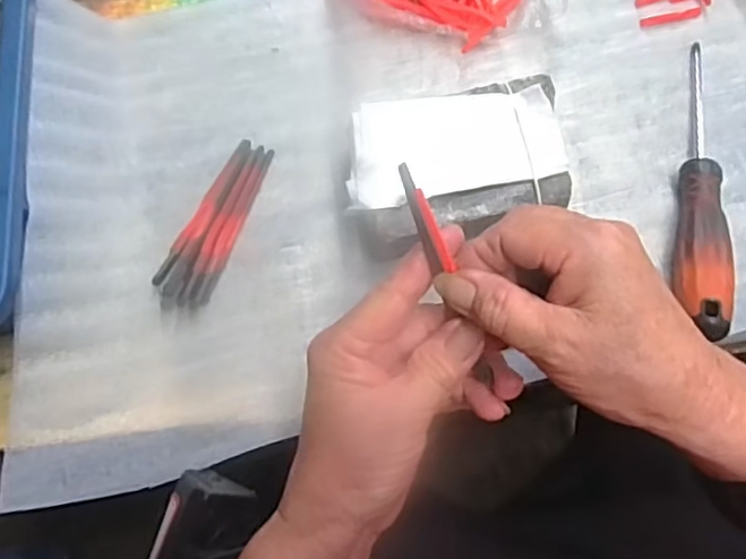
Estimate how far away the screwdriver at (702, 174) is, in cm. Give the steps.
Opposite edges: (700, 46), (700, 330)
True size parallel to the image plane ~ 17.1 cm
Size in the image = 330 - 46 = 284 px
Focal length ~ 680 px
Depth = focal length * true size / size in the image = 680 * 17.1 / 284 = 40.9 cm
